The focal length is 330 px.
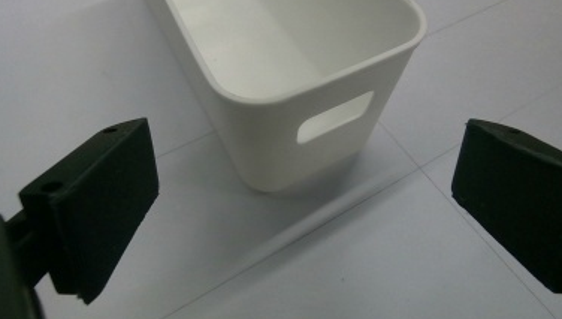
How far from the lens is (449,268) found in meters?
0.175

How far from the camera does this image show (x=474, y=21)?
276 millimetres

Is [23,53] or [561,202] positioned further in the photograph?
[23,53]

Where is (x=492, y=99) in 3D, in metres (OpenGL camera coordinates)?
(0.154, 0.044, -0.234)

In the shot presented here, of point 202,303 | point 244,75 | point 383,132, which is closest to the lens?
point 202,303

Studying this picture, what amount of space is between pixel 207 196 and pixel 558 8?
13.43 inches

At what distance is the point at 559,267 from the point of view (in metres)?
0.063

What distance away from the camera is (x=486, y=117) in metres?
0.226

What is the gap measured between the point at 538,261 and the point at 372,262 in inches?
4.55

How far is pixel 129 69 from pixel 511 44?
0.310m

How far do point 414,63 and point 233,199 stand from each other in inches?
6.91

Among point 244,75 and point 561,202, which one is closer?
point 561,202

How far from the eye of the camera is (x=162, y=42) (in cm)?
27.0

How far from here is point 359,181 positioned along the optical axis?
20.3 cm

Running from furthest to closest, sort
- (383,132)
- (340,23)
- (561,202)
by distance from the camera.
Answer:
(383,132) → (340,23) → (561,202)

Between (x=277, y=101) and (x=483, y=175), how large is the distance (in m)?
0.067

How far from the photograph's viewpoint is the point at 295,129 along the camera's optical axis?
0.452 feet

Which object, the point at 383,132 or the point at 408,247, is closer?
the point at 408,247

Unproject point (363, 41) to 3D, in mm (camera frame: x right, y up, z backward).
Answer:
(46, 65, -179)

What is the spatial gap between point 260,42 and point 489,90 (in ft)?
0.586

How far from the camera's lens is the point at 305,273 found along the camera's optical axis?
175 mm

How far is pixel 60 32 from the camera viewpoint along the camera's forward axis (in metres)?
0.279

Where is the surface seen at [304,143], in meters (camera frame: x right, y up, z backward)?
(0.011, 0.008, -0.156)
